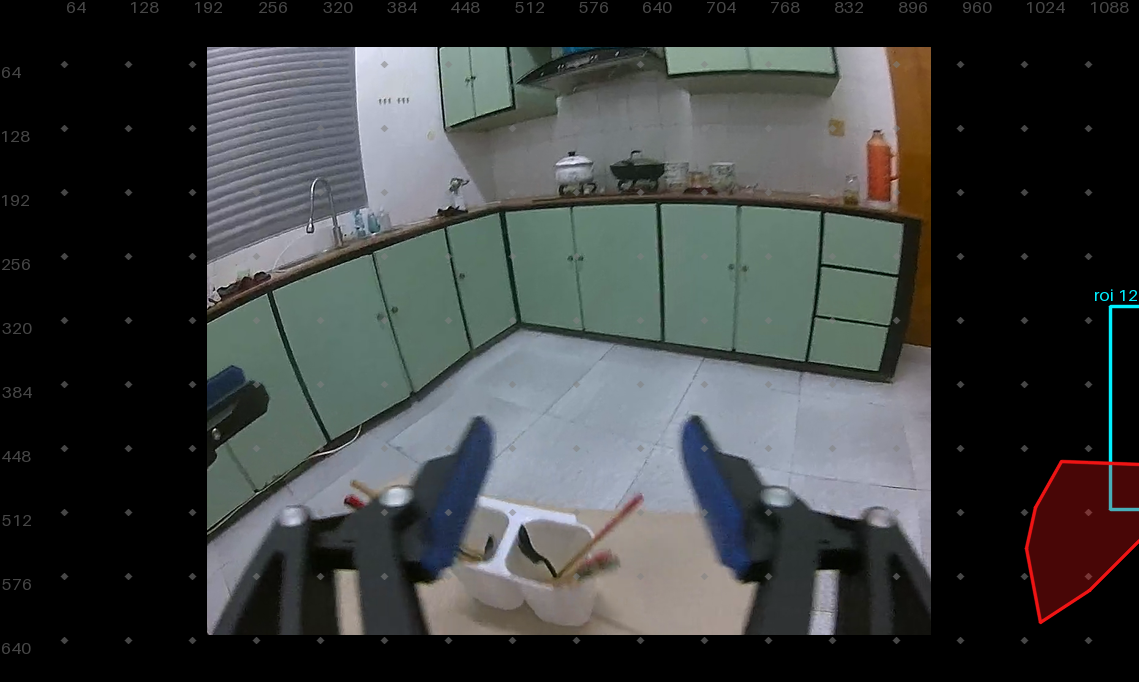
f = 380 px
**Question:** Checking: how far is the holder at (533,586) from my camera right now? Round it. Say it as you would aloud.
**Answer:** twenty-six centimetres

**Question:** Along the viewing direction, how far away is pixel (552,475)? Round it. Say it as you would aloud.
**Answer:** one hundred twenty centimetres

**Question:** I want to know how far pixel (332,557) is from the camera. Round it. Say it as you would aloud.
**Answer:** seven centimetres

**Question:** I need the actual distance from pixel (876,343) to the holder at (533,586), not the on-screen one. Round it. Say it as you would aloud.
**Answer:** one hundred sixty-nine centimetres

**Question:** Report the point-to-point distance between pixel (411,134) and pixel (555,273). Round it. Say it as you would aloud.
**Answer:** one hundred thirty centimetres

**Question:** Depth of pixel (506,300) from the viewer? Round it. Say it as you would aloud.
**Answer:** two hundred twenty centimetres

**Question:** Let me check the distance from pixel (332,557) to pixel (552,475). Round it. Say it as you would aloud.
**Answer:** one hundred twenty centimetres

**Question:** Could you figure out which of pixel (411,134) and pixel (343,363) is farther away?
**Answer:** pixel (411,134)

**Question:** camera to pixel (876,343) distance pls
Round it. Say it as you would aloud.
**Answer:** one hundred twenty-three centimetres

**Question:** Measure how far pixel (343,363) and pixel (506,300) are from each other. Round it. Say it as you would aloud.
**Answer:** one hundred six centimetres

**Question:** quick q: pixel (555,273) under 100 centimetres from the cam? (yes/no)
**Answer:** no

